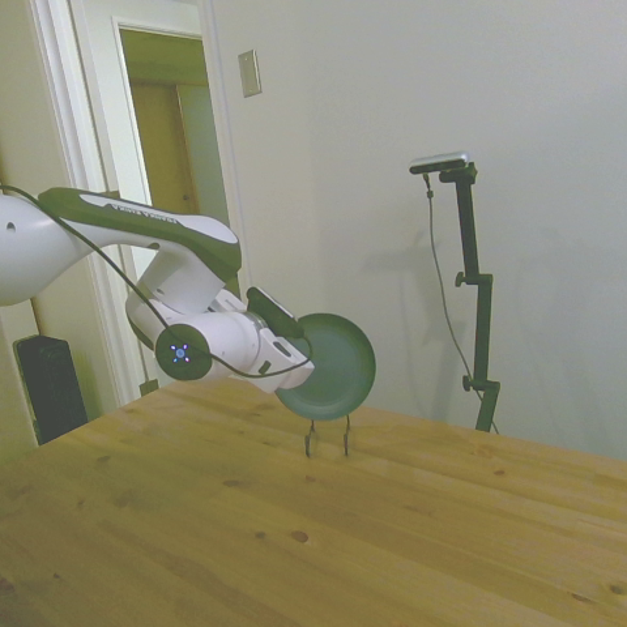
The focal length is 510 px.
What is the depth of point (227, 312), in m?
0.702
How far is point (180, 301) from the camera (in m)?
0.640
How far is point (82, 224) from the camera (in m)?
0.515
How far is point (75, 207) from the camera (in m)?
0.510
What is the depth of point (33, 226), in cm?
49.0
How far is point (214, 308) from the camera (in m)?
0.775
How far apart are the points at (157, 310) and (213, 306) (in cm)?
15.5
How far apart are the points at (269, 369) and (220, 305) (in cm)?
13.1
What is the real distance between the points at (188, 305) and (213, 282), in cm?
4.3
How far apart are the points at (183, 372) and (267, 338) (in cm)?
15.0
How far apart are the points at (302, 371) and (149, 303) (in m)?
0.245
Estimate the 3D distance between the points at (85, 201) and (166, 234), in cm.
9.4
